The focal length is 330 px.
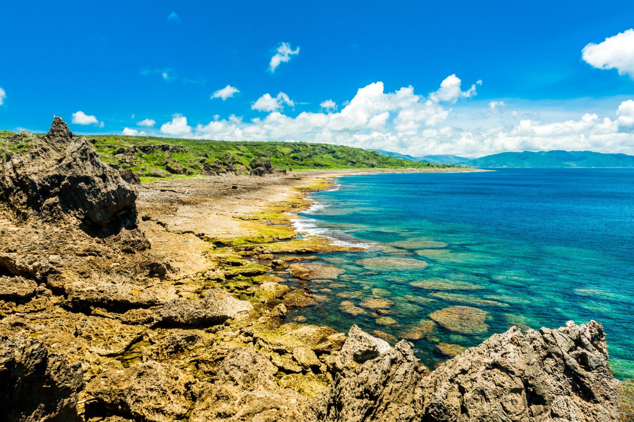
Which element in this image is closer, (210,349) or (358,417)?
(358,417)

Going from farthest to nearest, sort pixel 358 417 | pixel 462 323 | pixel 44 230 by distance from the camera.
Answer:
pixel 462 323 > pixel 44 230 > pixel 358 417

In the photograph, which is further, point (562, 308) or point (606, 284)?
point (606, 284)

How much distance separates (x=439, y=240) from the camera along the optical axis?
55.8 m

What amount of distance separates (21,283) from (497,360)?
2316cm

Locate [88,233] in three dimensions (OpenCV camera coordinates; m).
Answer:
(-16.63, 1.62, 23.72)

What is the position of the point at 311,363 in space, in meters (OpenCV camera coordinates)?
(-0.28, 7.94, 16.95)

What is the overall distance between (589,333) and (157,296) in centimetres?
2317

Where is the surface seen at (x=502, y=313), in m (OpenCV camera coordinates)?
(15.67, 8.71, 27.62)

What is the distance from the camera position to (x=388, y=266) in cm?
3956

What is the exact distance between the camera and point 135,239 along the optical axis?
25.8 metres

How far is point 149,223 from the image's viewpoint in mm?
41531

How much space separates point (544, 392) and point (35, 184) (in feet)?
99.4

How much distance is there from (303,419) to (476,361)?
633 centimetres

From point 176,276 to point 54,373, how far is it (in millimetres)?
17527

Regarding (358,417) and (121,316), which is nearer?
(358,417)

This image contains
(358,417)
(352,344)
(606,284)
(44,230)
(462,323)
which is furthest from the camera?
(606,284)

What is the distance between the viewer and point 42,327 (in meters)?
15.9

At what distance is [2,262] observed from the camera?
17984 millimetres

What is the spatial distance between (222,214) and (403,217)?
4197cm

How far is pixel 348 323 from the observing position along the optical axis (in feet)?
79.8

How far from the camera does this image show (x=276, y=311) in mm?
24656

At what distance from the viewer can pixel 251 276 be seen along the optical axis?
107ft
